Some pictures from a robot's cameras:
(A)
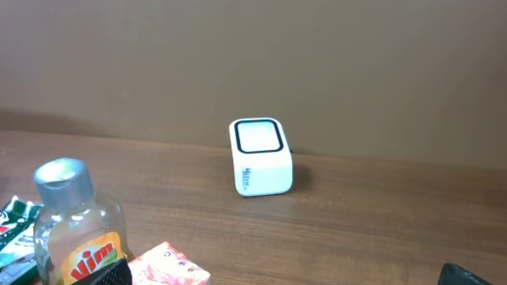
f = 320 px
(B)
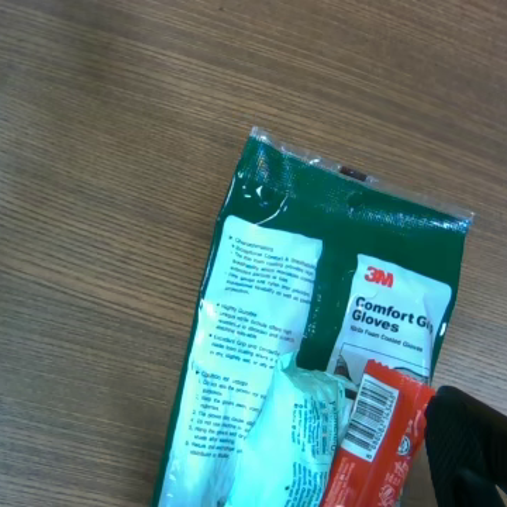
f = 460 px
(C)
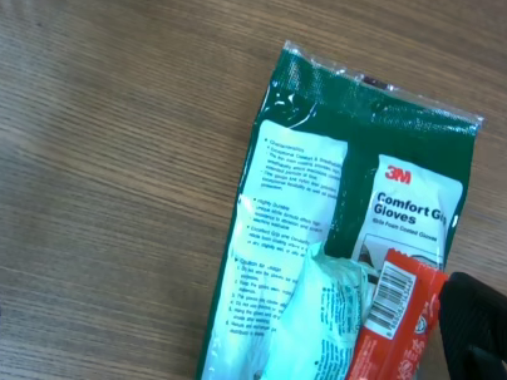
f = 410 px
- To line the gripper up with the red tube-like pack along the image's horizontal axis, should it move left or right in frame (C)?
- right
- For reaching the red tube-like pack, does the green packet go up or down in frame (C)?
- down
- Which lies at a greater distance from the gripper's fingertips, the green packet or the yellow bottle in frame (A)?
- the green packet
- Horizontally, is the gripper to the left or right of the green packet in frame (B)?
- left
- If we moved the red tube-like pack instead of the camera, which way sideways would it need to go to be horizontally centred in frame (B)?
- left
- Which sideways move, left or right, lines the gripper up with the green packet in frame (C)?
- right
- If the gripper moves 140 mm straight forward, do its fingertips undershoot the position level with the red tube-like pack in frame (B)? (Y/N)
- N
